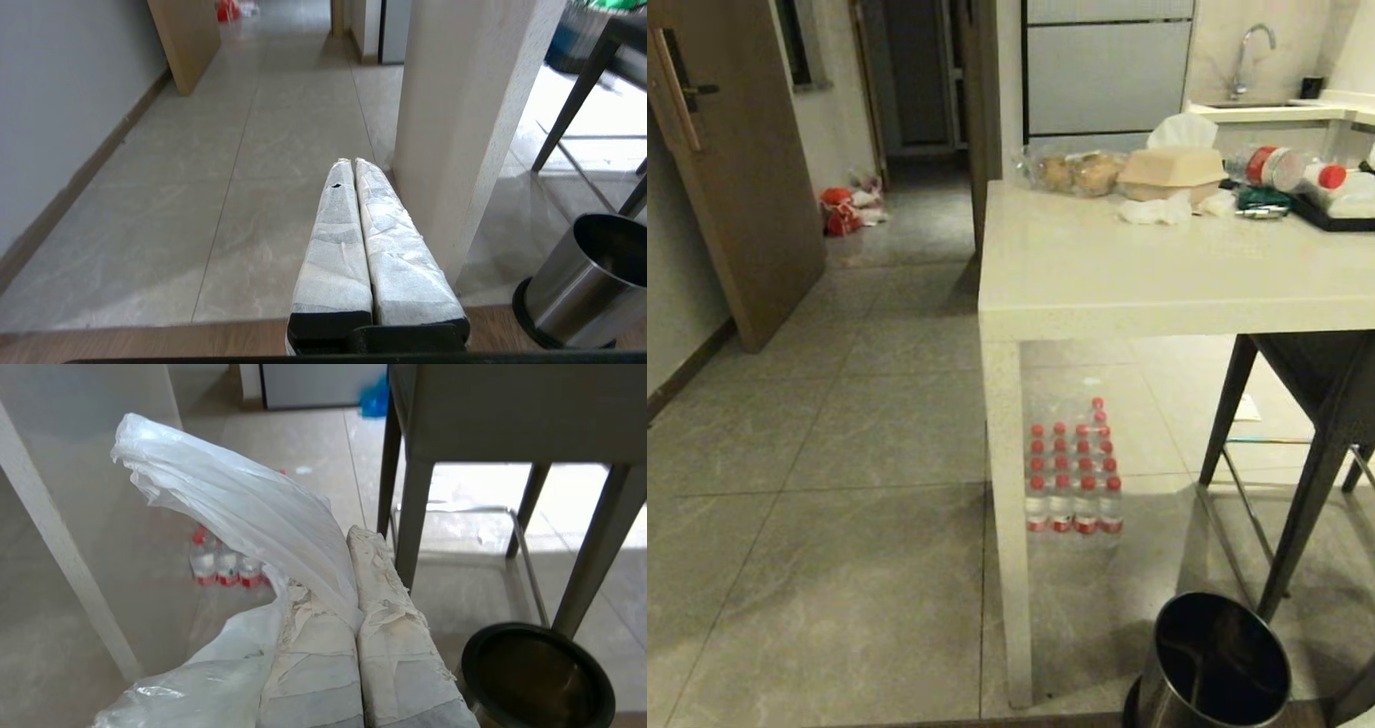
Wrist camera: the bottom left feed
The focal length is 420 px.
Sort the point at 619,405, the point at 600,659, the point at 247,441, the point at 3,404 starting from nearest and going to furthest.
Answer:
the point at 3,404 < the point at 619,405 < the point at 600,659 < the point at 247,441

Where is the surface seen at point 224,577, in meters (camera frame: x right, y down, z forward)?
(-0.267, 0.088, 1.112)

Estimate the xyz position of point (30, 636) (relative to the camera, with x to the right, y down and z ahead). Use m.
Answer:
(-0.789, 0.244, 1.081)

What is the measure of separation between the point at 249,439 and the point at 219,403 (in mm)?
548

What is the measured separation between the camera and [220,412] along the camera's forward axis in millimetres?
2290

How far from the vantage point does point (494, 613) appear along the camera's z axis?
1.122 meters

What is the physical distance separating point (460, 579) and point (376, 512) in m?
0.417

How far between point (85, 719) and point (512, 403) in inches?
40.46

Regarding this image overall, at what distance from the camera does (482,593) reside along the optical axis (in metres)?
1.176

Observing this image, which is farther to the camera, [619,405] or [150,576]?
[150,576]

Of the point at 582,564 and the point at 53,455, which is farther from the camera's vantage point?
the point at 582,564

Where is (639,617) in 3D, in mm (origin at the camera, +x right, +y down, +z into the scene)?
(834, 191, 1127)

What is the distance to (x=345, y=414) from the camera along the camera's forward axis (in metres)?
2.224

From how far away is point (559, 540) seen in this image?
1372mm

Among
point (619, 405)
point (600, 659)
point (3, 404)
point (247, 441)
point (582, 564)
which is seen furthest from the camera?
point (247, 441)

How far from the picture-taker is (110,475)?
2.332 feet

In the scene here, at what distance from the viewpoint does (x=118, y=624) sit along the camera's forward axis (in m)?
0.692

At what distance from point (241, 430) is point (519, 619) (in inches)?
61.05

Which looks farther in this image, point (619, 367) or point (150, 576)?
point (150, 576)

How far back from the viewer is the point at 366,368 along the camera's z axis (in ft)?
7.072

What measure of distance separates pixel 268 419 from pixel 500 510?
4.473 ft

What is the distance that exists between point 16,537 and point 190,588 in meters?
0.829

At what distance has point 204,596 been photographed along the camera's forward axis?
3.820 feet
